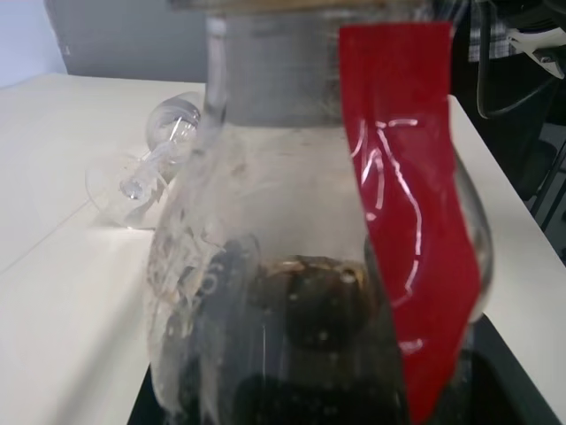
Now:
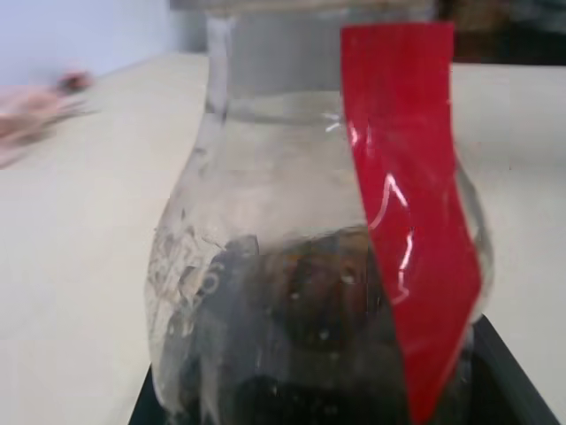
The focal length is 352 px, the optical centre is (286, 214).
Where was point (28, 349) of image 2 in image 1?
out of view
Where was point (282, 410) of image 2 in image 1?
on the gripper
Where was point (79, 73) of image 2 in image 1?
out of view
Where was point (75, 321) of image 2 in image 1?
out of view
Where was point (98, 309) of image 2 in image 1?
out of view
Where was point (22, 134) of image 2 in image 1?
out of view
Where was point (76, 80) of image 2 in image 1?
out of view
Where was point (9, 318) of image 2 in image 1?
out of view
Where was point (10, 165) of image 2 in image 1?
out of view
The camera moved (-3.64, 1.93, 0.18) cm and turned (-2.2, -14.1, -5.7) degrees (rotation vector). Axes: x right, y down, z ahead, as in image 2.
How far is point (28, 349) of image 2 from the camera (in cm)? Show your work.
Match in image 1: out of view, so can't triangulate
Depth by eye ≈ 19.6 cm
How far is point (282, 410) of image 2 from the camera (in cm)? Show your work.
Match in image 1: it moves with the camera, so can't triangulate
Depth by eye ≈ 7.9 cm
